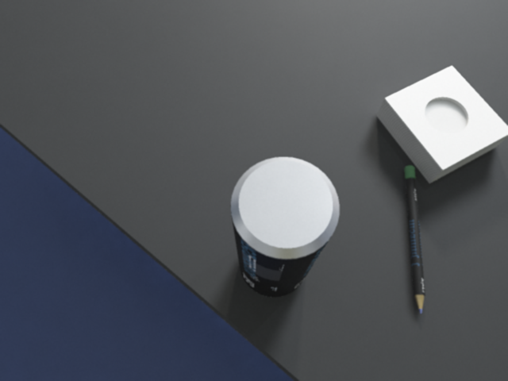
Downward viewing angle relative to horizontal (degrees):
67°
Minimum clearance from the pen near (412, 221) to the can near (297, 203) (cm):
8.1 centimeters
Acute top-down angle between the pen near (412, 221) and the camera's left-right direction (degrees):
85°
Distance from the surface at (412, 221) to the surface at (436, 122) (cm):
9.0 centimeters
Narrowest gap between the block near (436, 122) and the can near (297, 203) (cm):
12.5 centimeters
